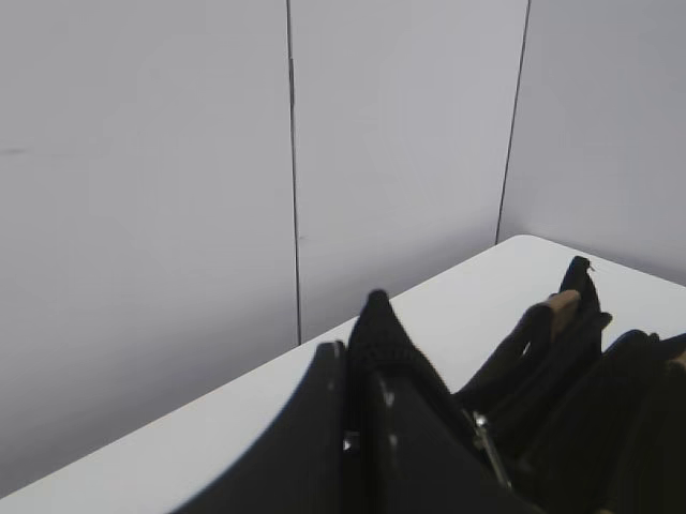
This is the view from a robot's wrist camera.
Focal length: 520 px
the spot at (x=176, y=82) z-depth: 45.1cm.
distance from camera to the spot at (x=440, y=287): 68.5cm.
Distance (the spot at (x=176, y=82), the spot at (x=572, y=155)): 60.1cm.
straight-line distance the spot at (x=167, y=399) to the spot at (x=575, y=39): 71.0cm.
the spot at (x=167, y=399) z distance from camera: 55.7cm.
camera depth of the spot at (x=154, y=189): 46.6cm.
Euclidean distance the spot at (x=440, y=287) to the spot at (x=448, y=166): 18.9cm.
